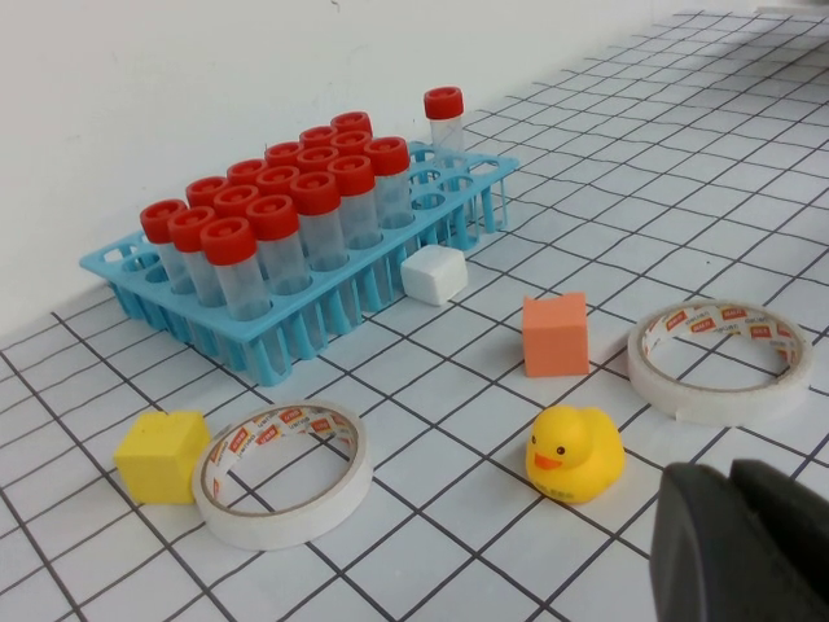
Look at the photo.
Side to side, the width of the yellow duck is about 2.0 inches.
